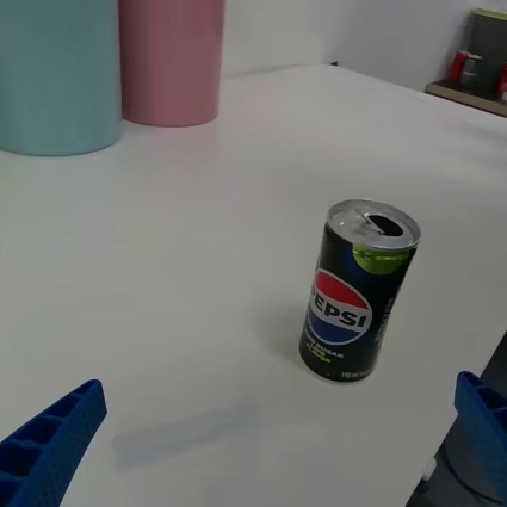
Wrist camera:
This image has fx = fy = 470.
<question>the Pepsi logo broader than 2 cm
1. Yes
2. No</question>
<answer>1. Yes</answer>
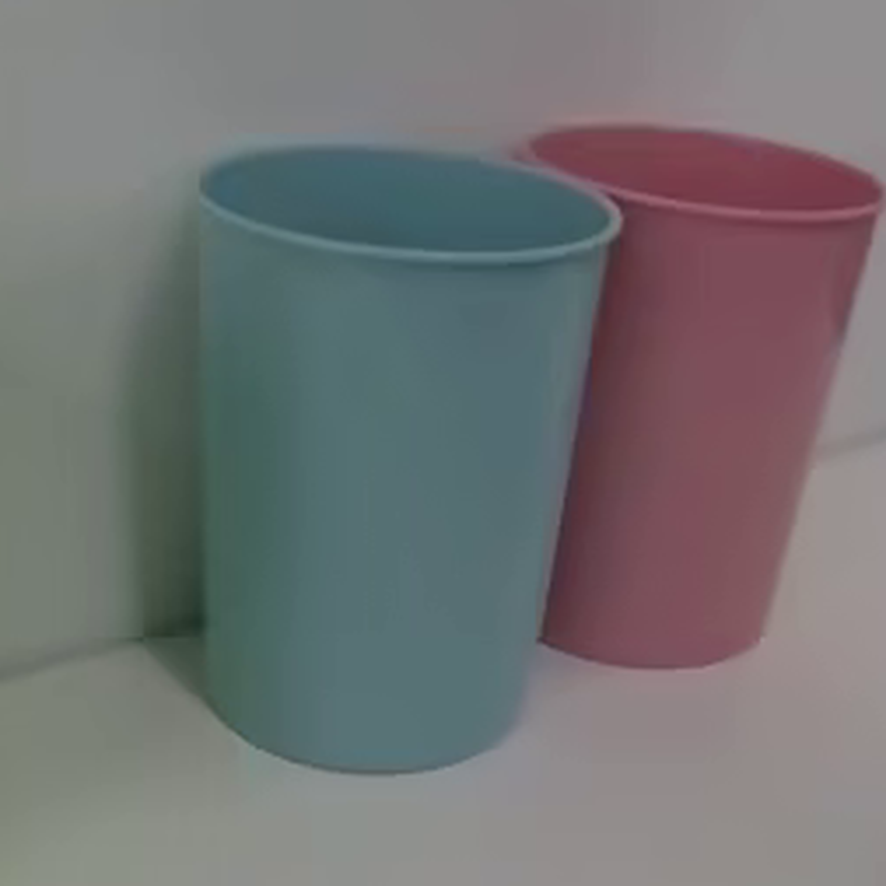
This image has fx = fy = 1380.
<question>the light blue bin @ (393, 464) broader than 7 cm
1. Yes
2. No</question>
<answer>1. Yes</answer>
